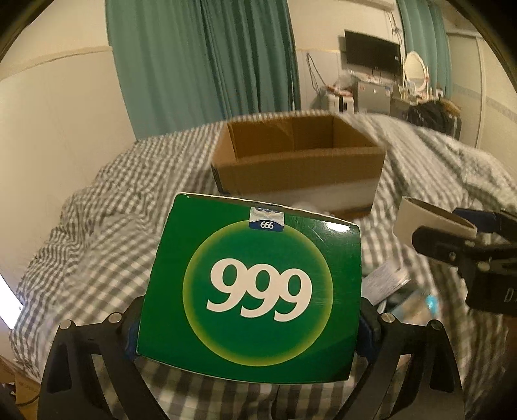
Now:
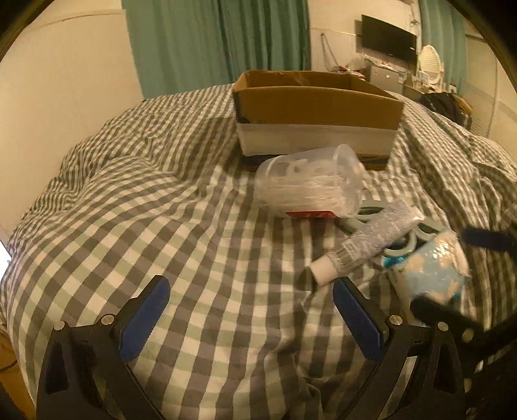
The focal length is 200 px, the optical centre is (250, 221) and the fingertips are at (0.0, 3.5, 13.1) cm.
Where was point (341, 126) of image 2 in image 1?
[322, 186]
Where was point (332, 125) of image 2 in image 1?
[313, 186]
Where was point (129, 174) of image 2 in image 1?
[126, 240]
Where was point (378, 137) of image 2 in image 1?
[360, 188]
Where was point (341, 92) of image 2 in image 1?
[320, 155]
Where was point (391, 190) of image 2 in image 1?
[370, 247]
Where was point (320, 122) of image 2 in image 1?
[301, 186]
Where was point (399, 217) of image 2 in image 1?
[381, 283]
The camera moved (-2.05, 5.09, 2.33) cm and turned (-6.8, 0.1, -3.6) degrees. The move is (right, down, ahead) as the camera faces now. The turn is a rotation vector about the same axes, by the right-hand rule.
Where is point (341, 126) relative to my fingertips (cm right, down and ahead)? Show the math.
Same point in image 1: (322, 186)
Lens distortion: too large to triangulate
Depth ~ 19.8 cm
Right of the camera ~ 10.6 cm
Down from the camera ~ -11.1 cm
Offset = (right, down, depth) - fingertips = (10.6, -11.1, 19.8) - (0.0, 3.5, 13.1) = (10.6, -14.6, 6.7) cm
If I closed now, would that point be between the fingertips? no
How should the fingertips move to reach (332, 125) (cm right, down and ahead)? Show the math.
Same point in image 1: (313, 186)
Lens distortion: too large to triangulate
Depth ~ 19.8 cm
Right of the camera ~ 9.5 cm
Down from the camera ~ -11.1 cm
Offset = (right, down, depth) - fingertips = (9.5, -11.1, 19.8) - (0.0, 3.5, 13.1) = (9.5, -14.6, 6.7) cm
If I closed now, would that point be between the fingertips? no
